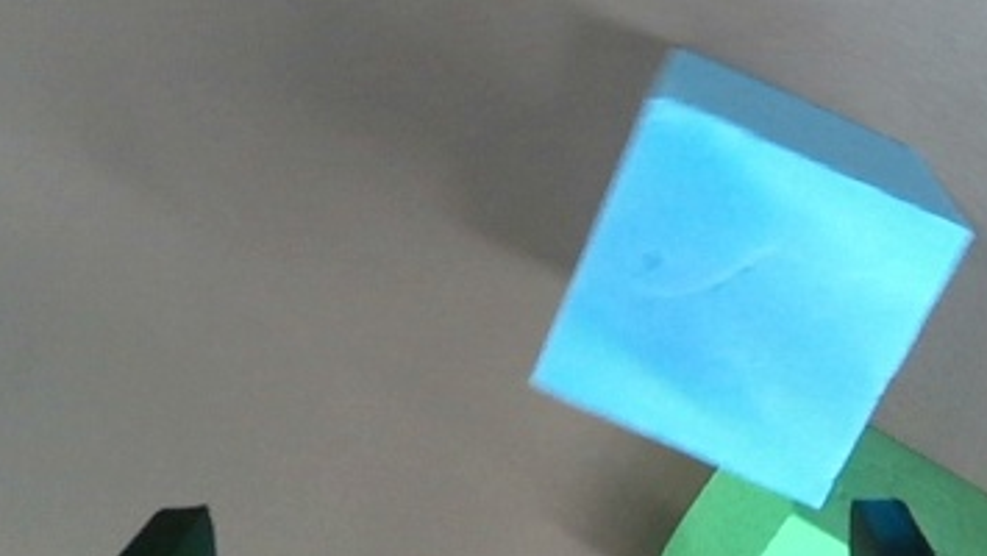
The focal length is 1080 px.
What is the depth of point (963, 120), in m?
0.24
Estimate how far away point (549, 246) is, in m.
0.26
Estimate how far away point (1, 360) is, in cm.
28.1
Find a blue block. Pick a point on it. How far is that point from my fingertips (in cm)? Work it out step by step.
Where the fingertips would meet: at (533, 521), depth ≈ 16.4 cm
Blue block: at (774, 248), depth ≈ 18.7 cm
Ahead = object depth - fingertip depth = 18.7 - 16.4 = 2.3 cm
Right of the fingertips ≈ 4.0 cm
Down from the fingertips ≈ -3.9 cm
Total distance = √(ahead² + right² + down²) = √(2.3² + 4.0² + (-3.9)²) = 6.0 cm
